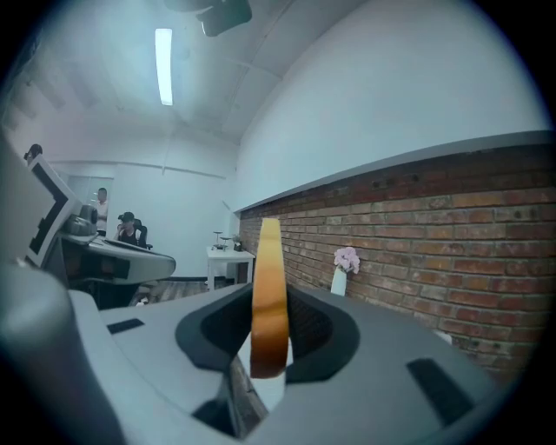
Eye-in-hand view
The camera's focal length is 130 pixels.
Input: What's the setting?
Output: An indoor room, likely an office or lab
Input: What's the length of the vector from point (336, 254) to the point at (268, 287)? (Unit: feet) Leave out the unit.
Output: 2.1
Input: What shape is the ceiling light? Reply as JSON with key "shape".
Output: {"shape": "long rectangle"}
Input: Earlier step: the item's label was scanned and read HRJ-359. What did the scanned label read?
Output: HRJ-359
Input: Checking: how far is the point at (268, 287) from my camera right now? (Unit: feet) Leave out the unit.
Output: 0.3
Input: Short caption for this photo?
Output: Gripper view of a brick-walled room
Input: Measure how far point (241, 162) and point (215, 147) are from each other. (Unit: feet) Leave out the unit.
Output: 2.6
